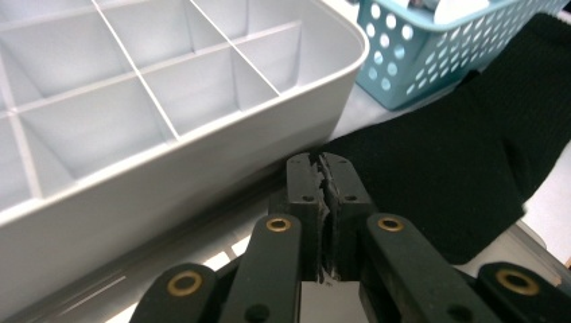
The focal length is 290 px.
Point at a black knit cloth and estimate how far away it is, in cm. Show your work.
Location: (445, 167)
Edge pixels: (443, 97), (518, 219)
Apparent size = sqrt((518 - 443)^2 + (219 - 97)^2) = 143 px
True size: about 10.4 cm
Distance = focal length * true size / apparent size = 290 * 10.4 / 143 = 21.1 cm
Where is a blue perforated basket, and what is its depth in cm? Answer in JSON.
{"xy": [431, 61], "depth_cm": 21.2}
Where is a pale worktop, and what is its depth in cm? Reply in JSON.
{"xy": [548, 202], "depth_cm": 20.8}
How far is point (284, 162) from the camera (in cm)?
19.3
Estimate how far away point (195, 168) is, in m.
0.133
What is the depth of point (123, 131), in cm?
18.6
